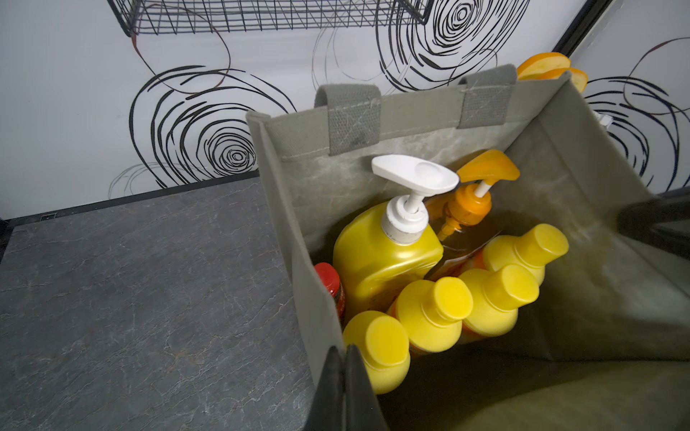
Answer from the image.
Depth reading at point (592, 384)?
151 millimetres
Could you estimate how far point (502, 255) is from the camera?
219 millimetres
How far does point (74, 237) lie from the point of view of this shot?
417 millimetres
Could you estimate how far point (576, 153) is from the camera?
179 millimetres
How far off is point (550, 109) from whoever took this picture?
194 millimetres
What's the depth of point (602, 223) in this frame?
171 millimetres
What's the distance from my viewpoint to point (467, 101)?
179 millimetres
